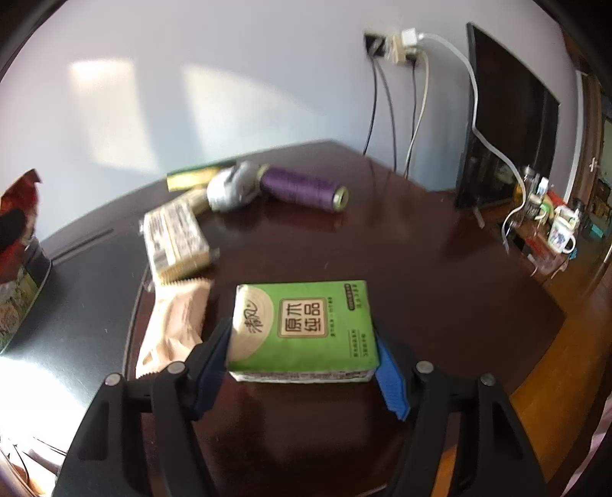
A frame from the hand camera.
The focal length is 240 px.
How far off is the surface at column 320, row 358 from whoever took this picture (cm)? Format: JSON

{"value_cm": 8.8}

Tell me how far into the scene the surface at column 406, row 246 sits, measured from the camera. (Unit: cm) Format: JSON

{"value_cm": 19.1}

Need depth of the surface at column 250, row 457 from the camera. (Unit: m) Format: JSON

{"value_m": 0.083}

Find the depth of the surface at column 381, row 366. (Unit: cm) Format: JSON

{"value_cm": 8.5}

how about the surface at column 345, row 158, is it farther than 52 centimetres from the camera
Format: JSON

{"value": false}

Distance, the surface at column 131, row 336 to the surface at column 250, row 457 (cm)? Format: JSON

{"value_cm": 12.8}

